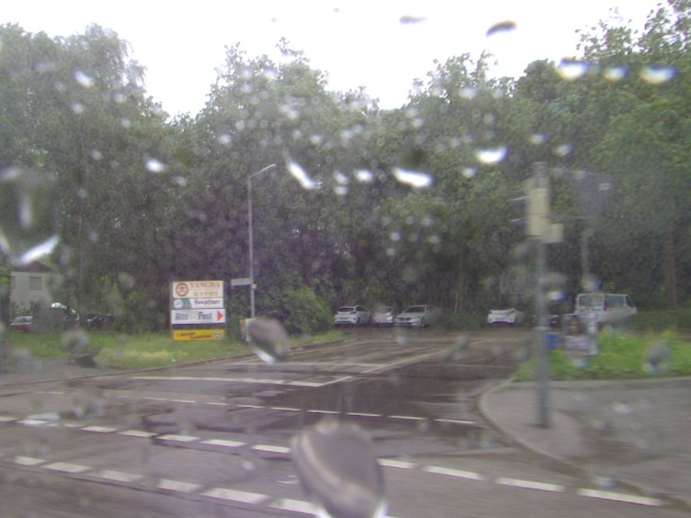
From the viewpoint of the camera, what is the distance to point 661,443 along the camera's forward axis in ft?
25.5

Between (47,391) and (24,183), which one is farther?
(24,183)

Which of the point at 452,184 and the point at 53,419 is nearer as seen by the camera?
the point at 53,419

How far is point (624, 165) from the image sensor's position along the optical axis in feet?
113

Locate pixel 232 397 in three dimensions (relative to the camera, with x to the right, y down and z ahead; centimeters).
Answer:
(-213, 250, 1164)

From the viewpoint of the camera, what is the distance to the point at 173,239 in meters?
35.3

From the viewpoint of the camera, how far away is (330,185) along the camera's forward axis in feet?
137

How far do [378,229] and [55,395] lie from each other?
34237 millimetres

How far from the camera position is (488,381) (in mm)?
13856

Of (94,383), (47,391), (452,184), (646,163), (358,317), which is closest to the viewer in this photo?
(47,391)

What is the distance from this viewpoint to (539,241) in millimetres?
8783

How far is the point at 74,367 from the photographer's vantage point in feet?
58.4

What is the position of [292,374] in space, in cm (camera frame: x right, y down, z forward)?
(-133, 274, 1551)

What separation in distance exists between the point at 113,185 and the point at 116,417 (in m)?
29.3

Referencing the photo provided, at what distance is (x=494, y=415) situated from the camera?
31.7 ft

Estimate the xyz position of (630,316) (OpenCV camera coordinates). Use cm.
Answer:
(1692, 340, 4078)

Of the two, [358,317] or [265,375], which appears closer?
[265,375]

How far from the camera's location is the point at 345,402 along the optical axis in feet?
35.6

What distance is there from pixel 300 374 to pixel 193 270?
18.8 meters

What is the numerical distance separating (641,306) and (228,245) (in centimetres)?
2790

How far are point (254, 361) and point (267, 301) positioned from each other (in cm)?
1101

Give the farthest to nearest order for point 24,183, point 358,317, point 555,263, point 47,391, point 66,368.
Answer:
point 555,263 → point 358,317 → point 24,183 → point 66,368 → point 47,391

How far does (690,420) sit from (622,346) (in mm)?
6567
